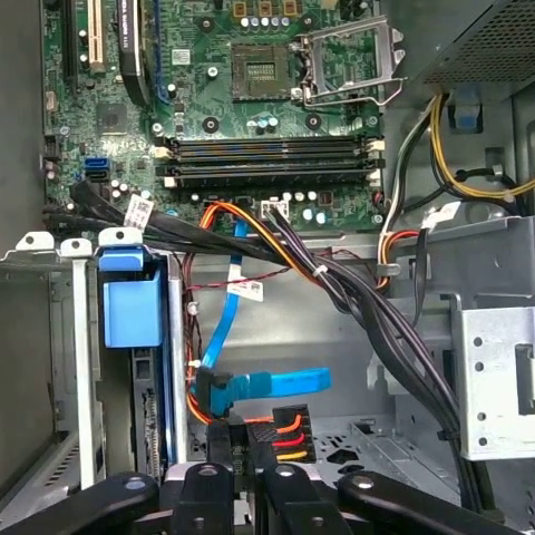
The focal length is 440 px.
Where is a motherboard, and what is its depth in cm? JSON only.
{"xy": [176, 105], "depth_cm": 32.2}
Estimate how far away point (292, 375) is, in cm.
15.8
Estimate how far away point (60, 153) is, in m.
0.319
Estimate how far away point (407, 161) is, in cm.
32.3
